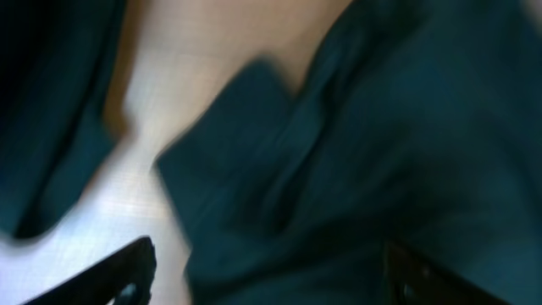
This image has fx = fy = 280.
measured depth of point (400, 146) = 273 mm
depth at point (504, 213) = 313 mm
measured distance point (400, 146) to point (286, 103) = 125 mm
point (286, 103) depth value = 243 mm
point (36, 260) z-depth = 231 mm
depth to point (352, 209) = 278 mm
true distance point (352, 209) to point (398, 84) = 129 mm
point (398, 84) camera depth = 258 mm
